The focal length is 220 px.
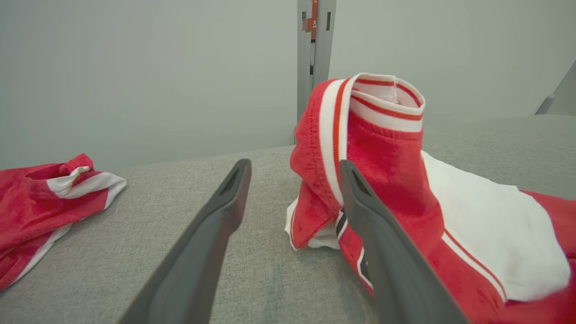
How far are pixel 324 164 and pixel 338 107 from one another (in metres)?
0.033

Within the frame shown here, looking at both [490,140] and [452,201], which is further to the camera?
[490,140]

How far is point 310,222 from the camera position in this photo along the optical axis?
149mm

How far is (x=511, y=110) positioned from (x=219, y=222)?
1113 millimetres

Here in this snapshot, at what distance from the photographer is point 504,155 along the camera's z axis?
287 millimetres

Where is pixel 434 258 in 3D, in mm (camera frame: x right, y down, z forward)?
(104, 74, 153)

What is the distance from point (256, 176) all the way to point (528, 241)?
248 mm

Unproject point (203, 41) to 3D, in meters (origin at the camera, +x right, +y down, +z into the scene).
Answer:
(-0.169, -0.230, 0.435)

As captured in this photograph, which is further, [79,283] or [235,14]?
[235,14]

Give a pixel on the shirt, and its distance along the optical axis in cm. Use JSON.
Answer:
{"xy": [391, 180], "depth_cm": 14.2}

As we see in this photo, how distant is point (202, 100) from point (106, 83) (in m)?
0.191

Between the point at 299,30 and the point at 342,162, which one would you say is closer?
the point at 342,162

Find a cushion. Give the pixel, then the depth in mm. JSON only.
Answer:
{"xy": [252, 270], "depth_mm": 171}

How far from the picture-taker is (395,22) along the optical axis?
1.627 ft

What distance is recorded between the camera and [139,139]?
52.5 centimetres

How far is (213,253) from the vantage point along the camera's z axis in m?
0.067

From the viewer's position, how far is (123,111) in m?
0.479

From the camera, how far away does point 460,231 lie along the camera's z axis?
17.4cm

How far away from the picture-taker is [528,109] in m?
0.790
